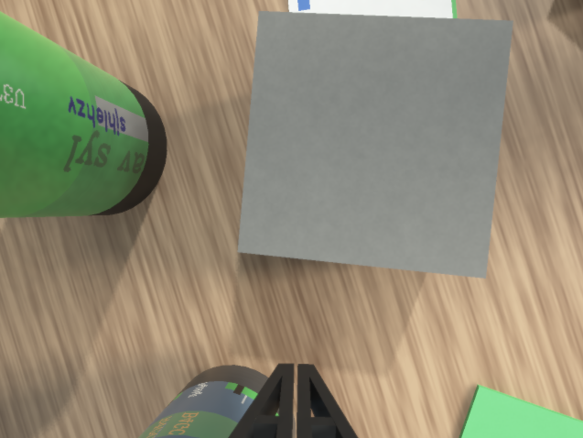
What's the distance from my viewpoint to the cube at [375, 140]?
0.093m.
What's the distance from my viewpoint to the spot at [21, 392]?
0.163m.
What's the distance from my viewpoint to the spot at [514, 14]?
0.139m.
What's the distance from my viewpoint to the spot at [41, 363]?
0.162m.
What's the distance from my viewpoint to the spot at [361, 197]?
0.094m.
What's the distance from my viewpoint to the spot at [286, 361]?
0.150m.
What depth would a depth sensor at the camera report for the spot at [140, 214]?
0.156m.
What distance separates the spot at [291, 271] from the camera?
0.150m.
